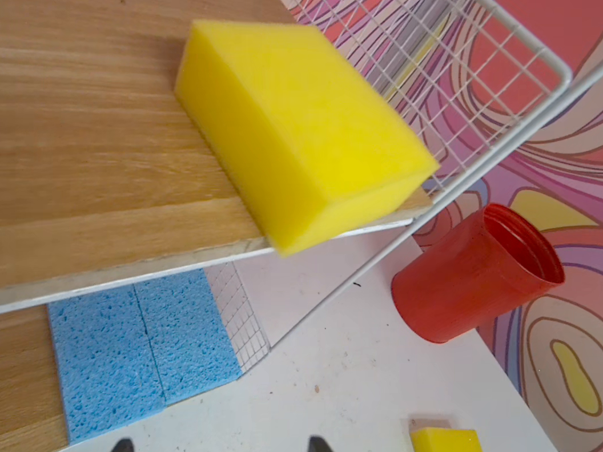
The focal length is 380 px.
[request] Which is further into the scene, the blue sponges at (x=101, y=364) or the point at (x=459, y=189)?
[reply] The blue sponges at (x=101, y=364).
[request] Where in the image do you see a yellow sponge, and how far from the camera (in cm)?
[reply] (x=297, y=126), 13.5 centimeters
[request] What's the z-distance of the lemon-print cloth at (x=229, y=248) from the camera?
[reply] I don't see a lemon-print cloth.
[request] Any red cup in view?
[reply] Yes.
